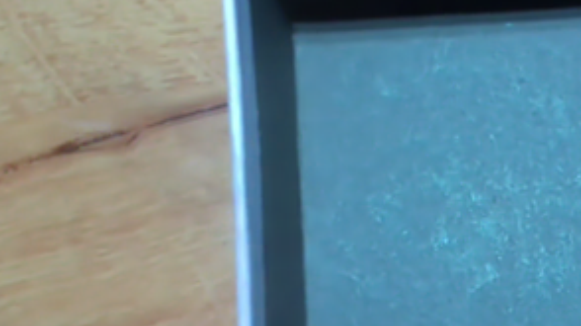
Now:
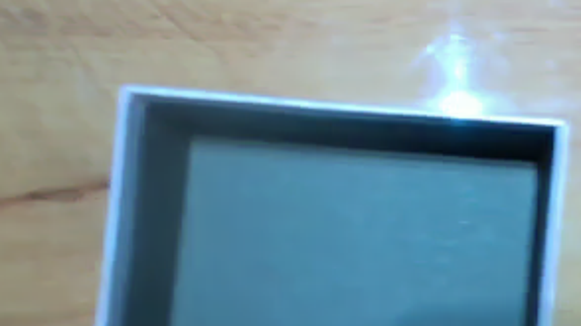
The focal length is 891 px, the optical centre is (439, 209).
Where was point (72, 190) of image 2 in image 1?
[121, 132]
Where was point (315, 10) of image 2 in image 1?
out of view
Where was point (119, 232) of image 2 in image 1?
[246, 115]
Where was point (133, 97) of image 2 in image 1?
out of view
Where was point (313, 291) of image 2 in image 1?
[508, 224]
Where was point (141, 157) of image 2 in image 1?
[255, 3]
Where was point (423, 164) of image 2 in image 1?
out of view
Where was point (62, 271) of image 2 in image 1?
[122, 255]
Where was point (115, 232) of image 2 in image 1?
[243, 110]
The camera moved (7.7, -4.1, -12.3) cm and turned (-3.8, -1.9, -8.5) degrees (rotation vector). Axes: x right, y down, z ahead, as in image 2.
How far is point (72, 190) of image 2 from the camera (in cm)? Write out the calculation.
In image 1: (121, 132)
Lens distortion: small
Corrected for the turn = (121, 132) rotated by (3.8, 1.9, 8.5) degrees = (170, 29)
Parallax in y = 29 - 190 = -161 px
Pixels from centre = 29 - 209 = -180 px
Depth = (focal length × move down - pixels from centre × move ahead) / parallax = (891 × (-4.1) - (-180) × (-12.3)) / (-161) = (-3653.1 - 2214) / (-161) = -5867.1 / (-161) = 36.4 cm
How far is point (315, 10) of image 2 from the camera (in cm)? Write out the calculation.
In image 1: out of view, so can't triangulate
Depth ≈ 36.8 cm
